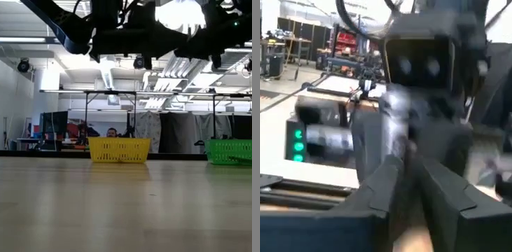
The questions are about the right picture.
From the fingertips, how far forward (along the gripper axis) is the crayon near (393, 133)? 28 millimeters.
